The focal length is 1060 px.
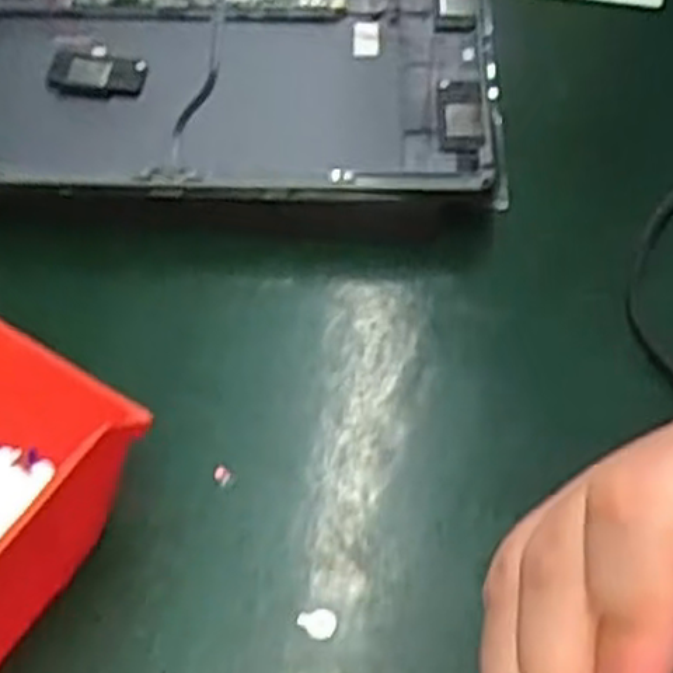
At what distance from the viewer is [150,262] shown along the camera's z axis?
428mm

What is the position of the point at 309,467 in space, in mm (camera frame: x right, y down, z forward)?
(-10, 46, 372)

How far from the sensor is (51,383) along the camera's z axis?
1.160 feet

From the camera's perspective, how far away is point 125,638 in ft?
1.114

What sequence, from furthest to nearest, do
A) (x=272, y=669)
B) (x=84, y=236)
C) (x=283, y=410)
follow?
(x=84, y=236)
(x=283, y=410)
(x=272, y=669)

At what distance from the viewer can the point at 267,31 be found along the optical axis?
46.3 cm

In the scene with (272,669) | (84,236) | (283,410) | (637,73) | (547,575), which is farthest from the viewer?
(637,73)

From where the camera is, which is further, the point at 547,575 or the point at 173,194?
the point at 173,194

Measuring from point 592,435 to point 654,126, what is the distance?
0.821ft

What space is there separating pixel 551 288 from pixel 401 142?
8.3 centimetres

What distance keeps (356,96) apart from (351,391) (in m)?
0.132

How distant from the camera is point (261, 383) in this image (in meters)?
0.394

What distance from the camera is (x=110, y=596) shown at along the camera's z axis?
35.0 centimetres

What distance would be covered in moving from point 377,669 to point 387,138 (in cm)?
20.8

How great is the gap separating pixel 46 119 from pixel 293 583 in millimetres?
214

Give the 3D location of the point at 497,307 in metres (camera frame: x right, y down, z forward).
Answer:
(0.062, -0.011, 0.414)

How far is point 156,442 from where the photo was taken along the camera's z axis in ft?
1.253

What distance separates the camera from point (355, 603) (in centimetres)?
34.6

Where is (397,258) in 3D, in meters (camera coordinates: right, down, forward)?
(0.024, -0.031, 0.430)

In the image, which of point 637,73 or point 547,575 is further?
point 637,73

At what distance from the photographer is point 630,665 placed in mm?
180

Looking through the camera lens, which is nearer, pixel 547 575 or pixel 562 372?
pixel 547 575

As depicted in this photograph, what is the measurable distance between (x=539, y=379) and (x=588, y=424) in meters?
0.025
